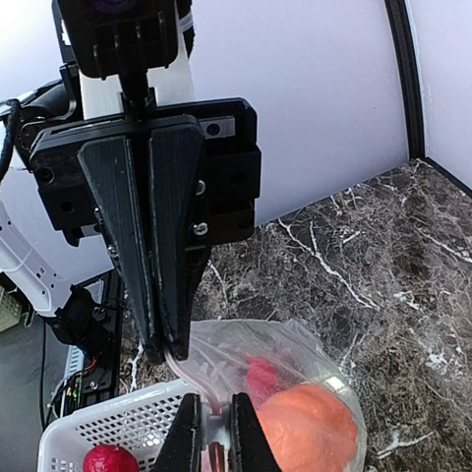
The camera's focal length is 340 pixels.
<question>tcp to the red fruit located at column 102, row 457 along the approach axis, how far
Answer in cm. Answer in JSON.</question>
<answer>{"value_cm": 12.5}</answer>
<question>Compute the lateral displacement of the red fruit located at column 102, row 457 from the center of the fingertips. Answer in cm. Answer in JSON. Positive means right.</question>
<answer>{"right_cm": -13.9}</answer>
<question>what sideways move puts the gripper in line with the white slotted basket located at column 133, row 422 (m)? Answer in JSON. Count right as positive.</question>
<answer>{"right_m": -0.103}</answer>
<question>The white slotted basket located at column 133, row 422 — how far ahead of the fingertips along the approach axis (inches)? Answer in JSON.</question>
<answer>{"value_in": 6.7}</answer>
